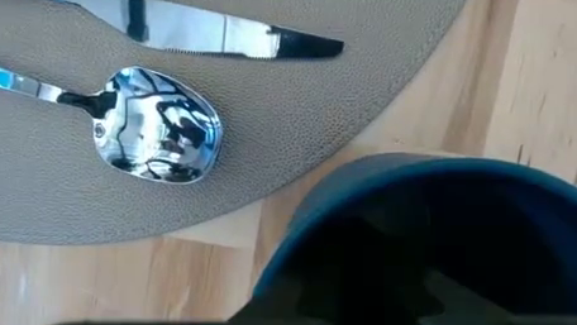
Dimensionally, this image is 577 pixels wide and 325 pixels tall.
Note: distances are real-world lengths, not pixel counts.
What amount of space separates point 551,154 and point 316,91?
0.103 m

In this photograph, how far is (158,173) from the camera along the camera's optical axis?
6.39 inches

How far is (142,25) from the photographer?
167mm

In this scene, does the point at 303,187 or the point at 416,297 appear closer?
the point at 416,297

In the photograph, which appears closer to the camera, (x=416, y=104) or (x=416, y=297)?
(x=416, y=297)

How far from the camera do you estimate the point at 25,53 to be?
170mm

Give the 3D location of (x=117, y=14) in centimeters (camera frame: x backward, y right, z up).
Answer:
(-16.7, -6.8, 5.9)

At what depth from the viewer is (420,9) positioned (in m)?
0.164

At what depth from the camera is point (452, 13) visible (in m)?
0.164

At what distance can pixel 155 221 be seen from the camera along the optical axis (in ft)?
0.580

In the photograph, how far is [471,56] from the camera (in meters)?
0.166

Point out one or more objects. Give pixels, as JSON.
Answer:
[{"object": "blue cup", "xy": [463, 239]}]

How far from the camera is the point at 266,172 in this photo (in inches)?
6.82

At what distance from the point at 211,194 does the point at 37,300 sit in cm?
9.2

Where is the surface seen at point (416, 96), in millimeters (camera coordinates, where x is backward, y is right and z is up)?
(-168, 53, 27)

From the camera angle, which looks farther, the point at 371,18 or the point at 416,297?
the point at 371,18

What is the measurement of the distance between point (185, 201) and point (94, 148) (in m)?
0.044

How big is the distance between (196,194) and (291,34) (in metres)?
0.077
